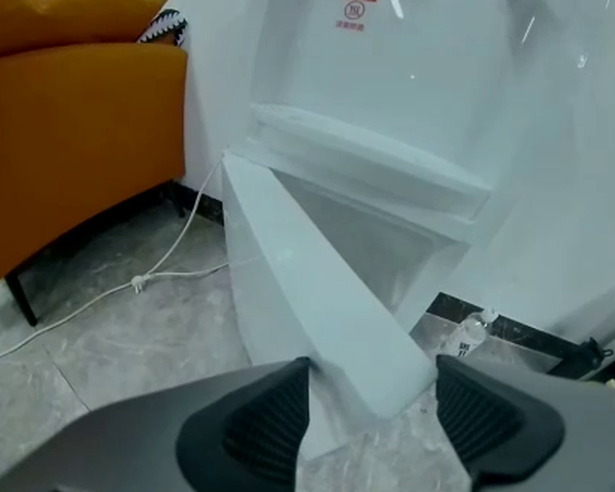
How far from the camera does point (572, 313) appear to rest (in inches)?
14.08

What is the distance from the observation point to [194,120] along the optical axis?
622 millimetres

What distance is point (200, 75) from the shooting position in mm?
537

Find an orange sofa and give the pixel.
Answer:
(42, 117)

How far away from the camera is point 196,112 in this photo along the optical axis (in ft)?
1.99

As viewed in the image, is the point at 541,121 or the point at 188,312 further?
the point at 188,312

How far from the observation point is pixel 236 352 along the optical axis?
1.531ft

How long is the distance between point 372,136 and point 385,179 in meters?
0.05

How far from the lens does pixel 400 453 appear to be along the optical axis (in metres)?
0.32

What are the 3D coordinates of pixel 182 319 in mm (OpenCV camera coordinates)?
(-295, 167, 508)

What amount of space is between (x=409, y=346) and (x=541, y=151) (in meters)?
0.18

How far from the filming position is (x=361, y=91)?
18.0cm

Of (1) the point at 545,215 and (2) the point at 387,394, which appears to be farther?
(1) the point at 545,215

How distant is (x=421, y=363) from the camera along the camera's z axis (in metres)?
0.09

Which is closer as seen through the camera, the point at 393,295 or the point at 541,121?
the point at 541,121

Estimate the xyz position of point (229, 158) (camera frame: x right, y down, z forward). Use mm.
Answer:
(-89, -95, 246)

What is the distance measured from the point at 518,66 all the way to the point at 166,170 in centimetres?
84.3

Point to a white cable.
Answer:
[139, 285]

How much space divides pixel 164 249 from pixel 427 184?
0.74 metres
